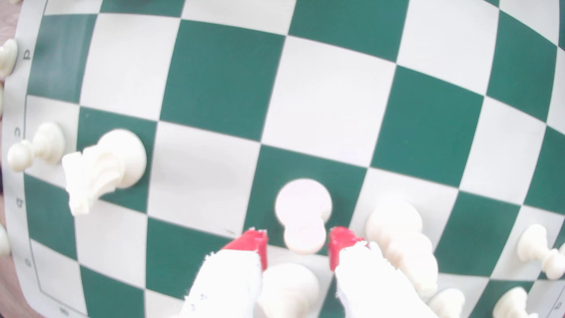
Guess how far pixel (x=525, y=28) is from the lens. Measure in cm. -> 10.7 cm
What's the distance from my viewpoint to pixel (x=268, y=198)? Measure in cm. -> 12.6 cm
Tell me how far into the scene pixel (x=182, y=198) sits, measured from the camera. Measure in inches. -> 5.0 in
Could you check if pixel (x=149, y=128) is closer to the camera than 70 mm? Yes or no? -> No
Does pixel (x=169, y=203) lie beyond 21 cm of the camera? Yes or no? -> No
